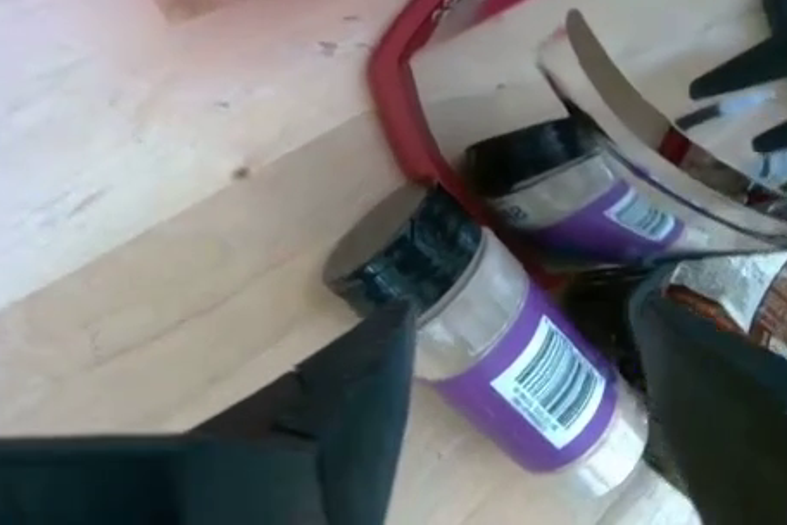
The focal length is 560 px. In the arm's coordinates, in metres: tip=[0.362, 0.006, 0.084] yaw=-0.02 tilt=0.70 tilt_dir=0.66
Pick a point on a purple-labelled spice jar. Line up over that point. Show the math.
Purple-labelled spice jar: at (503, 342)
Spot straight below the gripper: (357, 294)
Offset right in the image ≈ 0.024 m
Offset up in the image ≈ -0.012 m
Image right, in the arm's axes = (cos(yaw), sin(yaw)) = (cos(-0.02), sin(-0.02)) = (1.000, -0.020)
Image up, in the arm's axes = (-sin(yaw), cos(yaw)) = (0.020, 1.000)
Move = offset right × image right + offset up × image up = 0.024 × (1.000, -0.020) + (-0.012) × (0.020, 1.000) = (0.024, -0.012) m
New position = tip + move = (0.362, 0.006) + (0.024, -0.012) = (0.386, -0.006) m
Distance to move = √(0.024² + (-0.012)²) = 0.027 m
Lined up to begin with (within 0.02 m)? 0.027 ≥ 0.02, so no
